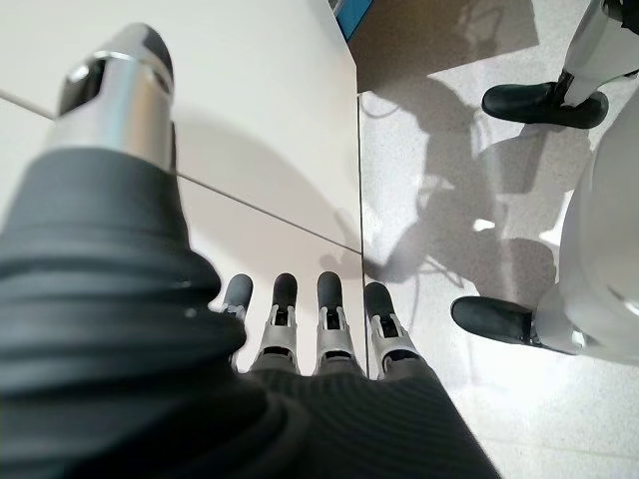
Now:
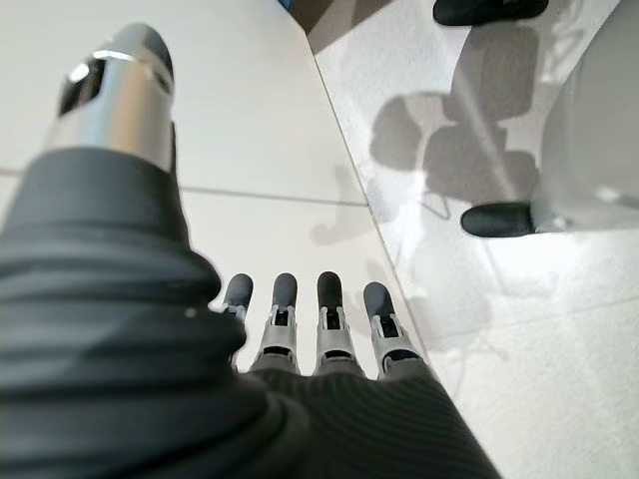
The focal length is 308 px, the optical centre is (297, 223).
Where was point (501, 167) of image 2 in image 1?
[510, 264]
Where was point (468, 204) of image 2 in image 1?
[467, 290]
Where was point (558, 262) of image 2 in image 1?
[541, 386]
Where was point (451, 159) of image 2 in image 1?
[461, 237]
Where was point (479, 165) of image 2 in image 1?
[488, 253]
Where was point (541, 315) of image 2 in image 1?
[506, 439]
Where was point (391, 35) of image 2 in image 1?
[439, 99]
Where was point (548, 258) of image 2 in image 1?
[532, 378]
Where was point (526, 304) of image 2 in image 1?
[494, 420]
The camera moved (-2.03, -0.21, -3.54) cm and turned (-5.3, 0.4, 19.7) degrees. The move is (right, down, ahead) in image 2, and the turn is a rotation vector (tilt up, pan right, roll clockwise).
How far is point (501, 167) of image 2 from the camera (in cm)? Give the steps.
In image 1: (510, 264)
Lens distortion: small
Corrected for the turn = (510, 264) rotated by (5.3, -0.4, -19.7) degrees = (504, 162)
Disparity in y = 162 - 167 = -5 px, too small to triangulate
Estimated depth ~ 52.9 cm
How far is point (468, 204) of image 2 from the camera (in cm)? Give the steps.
In image 1: (467, 290)
Lens distortion: small
Corrected for the turn = (467, 290) rotated by (5.3, -0.4, -19.7) degrees = (471, 201)
Disparity in x = 471 - 468 = 3 px, too small to triangulate
Estimated depth ~ 54.8 cm
